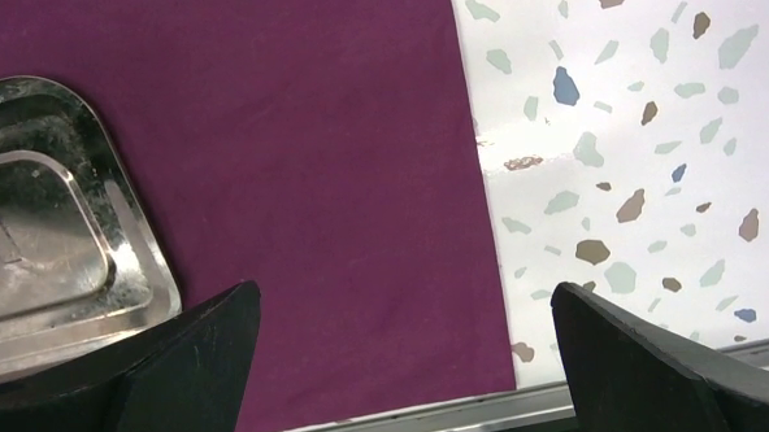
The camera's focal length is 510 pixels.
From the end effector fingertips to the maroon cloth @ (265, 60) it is 17 cm.
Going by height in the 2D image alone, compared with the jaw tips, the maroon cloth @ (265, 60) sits higher.
